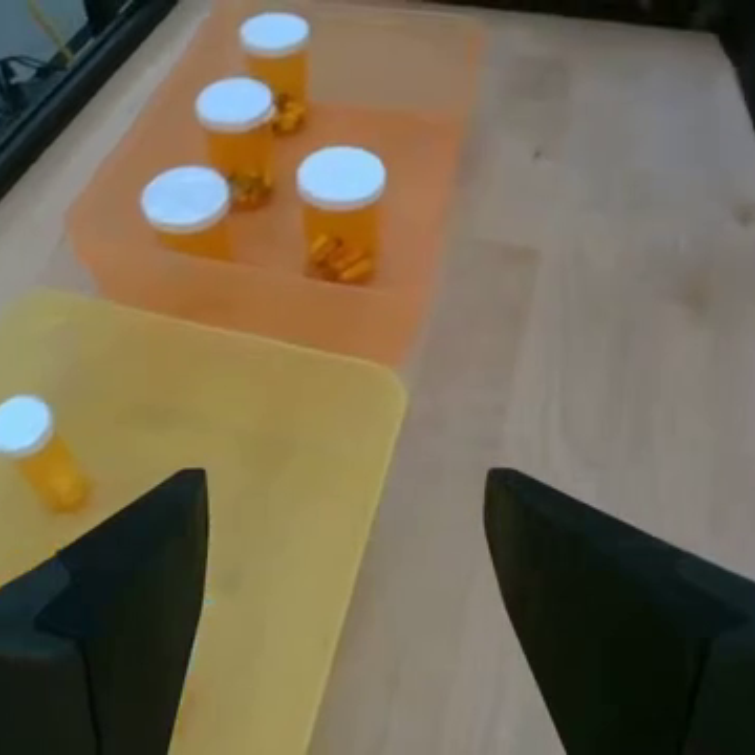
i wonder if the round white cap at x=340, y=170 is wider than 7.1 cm No
